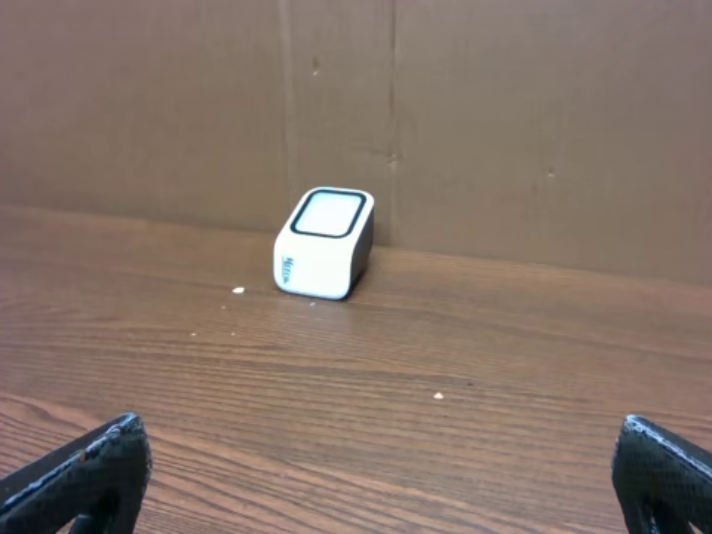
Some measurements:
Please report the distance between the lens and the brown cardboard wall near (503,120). 552mm
